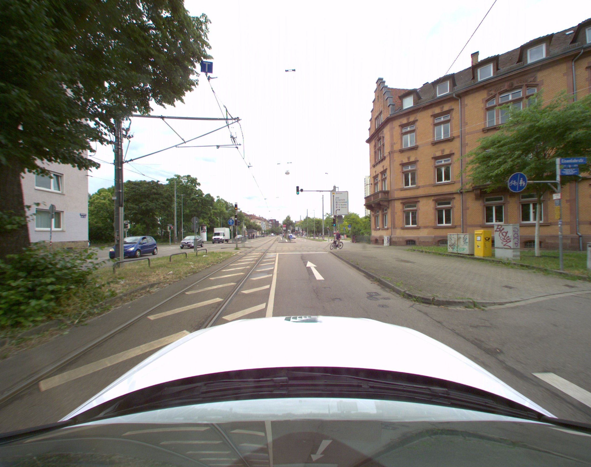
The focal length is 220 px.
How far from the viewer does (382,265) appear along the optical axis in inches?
357

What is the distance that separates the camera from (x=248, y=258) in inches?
521

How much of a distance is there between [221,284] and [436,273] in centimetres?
685

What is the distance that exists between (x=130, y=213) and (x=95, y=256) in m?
38.5

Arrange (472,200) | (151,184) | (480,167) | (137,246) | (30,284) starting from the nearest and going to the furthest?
(30,284)
(480,167)
(137,246)
(472,200)
(151,184)

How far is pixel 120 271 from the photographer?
770 cm

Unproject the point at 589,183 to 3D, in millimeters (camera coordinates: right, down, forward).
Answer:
(18393, -3049, 14050)

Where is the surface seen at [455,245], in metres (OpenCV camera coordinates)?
(8.28, 0.68, 11.74)

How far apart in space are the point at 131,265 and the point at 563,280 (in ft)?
51.7

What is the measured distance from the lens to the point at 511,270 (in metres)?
7.34

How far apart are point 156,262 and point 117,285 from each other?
234 inches

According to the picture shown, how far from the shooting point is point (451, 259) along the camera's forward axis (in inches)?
398

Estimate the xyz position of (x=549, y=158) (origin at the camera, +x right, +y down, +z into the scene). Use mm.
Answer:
(9282, -2715, 8211)

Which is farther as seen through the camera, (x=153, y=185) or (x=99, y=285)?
(x=153, y=185)

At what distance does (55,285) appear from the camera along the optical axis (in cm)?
375

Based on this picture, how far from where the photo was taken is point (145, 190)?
36.3 meters

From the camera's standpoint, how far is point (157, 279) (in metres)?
6.96

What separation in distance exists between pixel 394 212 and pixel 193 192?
110ft

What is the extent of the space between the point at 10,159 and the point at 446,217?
28.4m

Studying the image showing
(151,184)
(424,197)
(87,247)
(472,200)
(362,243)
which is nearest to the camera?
(87,247)

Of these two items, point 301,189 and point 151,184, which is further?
point 151,184

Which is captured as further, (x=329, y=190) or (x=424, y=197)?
(x=329, y=190)

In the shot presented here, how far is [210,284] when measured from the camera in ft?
21.8
